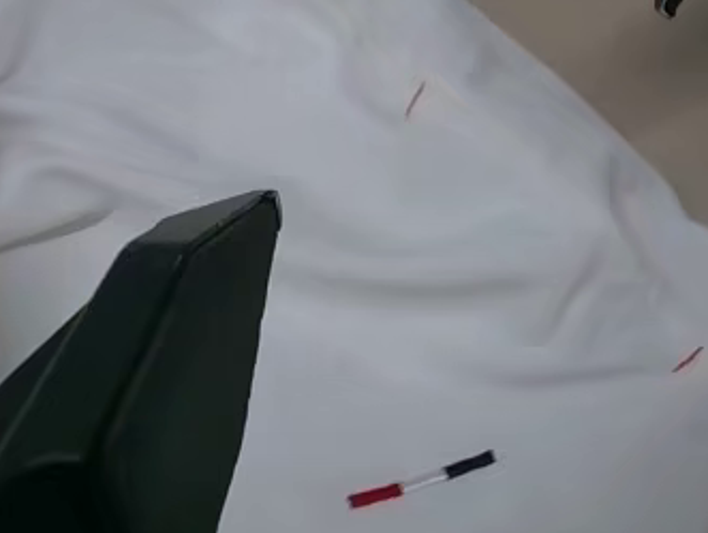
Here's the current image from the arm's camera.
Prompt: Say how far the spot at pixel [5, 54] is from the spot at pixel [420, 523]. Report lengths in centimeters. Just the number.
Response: 23.1

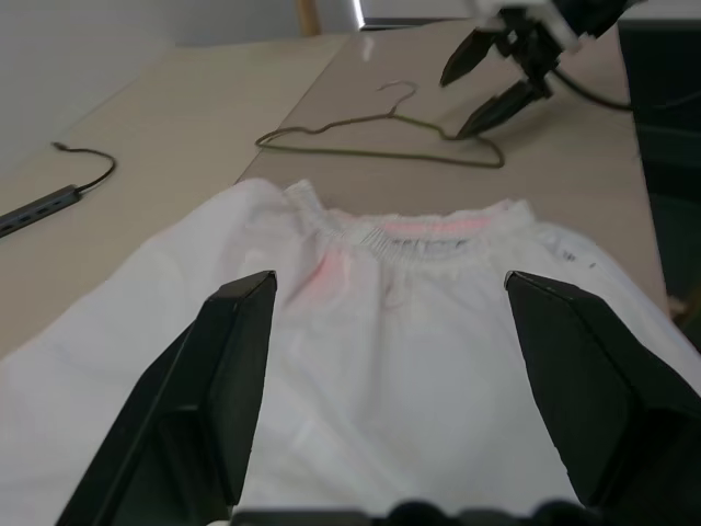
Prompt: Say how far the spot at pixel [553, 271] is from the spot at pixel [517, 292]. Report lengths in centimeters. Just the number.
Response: 21.6

